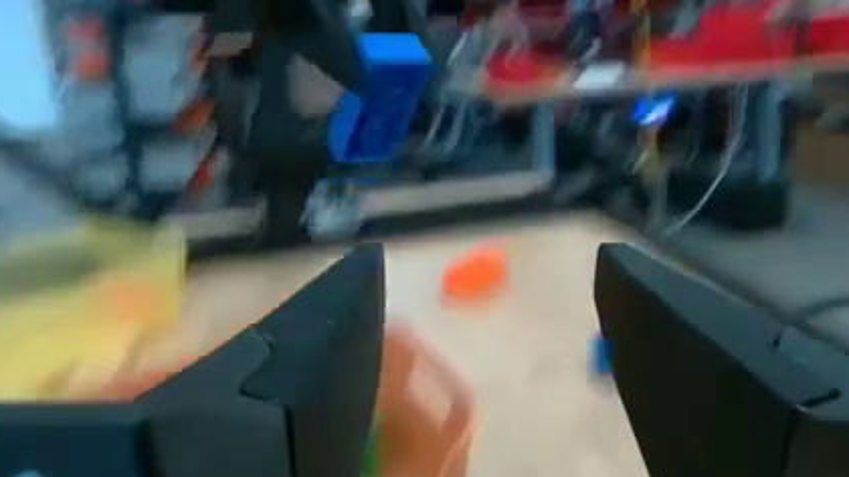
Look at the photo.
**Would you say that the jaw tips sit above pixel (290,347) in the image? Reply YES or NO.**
YES

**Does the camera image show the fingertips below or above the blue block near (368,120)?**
below

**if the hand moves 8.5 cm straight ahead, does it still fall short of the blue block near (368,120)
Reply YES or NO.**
YES

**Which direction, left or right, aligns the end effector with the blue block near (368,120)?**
left

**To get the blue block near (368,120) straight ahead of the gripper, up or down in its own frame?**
down

